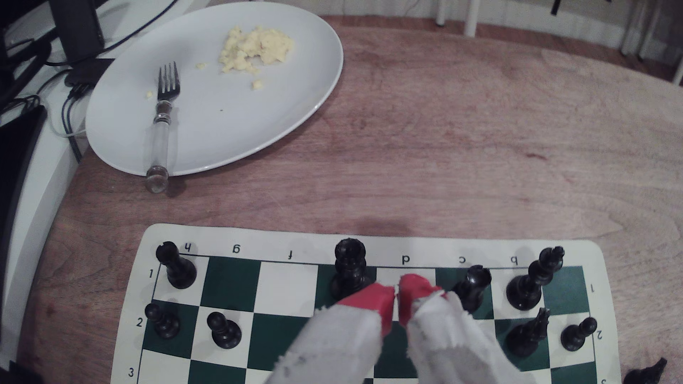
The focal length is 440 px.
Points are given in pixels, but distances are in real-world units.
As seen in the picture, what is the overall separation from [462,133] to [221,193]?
0.20 meters

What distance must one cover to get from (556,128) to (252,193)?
26.8 centimetres

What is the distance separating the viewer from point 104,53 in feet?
1.52

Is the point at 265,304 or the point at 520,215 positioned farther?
the point at 520,215

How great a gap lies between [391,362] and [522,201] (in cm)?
15.6

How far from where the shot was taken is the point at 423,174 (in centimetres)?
32.3

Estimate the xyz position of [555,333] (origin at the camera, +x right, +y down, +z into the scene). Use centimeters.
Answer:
(12.6, 8.5, 24.4)

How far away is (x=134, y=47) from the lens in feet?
1.35

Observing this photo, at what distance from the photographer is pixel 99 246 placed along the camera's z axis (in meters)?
0.28

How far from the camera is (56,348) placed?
0.744 feet

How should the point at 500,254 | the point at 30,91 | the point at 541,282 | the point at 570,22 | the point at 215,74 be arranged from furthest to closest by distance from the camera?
the point at 570,22 > the point at 30,91 > the point at 215,74 > the point at 500,254 > the point at 541,282

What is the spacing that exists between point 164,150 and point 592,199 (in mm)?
334

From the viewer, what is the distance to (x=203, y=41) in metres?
0.42

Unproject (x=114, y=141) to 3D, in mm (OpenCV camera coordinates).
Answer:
(-214, -52, 326)

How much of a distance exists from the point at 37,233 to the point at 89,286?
12.9 cm

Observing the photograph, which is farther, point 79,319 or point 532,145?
point 532,145

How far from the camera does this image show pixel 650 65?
182.8 cm

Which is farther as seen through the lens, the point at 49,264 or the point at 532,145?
the point at 532,145

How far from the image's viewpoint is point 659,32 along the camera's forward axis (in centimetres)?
164.1

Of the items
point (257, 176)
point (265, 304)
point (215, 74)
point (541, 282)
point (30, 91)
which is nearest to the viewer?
point (541, 282)

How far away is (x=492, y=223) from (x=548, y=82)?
198 mm

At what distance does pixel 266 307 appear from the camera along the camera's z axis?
0.26 meters

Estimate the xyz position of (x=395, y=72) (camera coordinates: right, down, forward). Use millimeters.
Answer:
(34, -120, 397)
